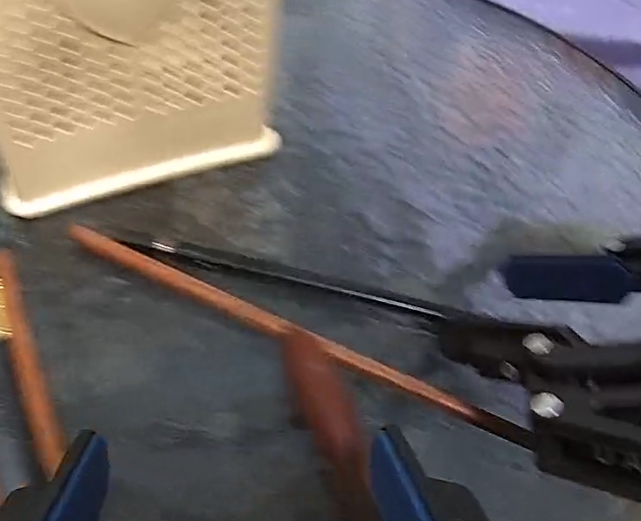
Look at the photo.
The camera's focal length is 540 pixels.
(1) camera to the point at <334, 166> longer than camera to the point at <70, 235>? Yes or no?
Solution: Yes.
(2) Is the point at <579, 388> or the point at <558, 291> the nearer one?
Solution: The point at <579, 388>.
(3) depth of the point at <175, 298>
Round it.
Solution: 0.19 m.
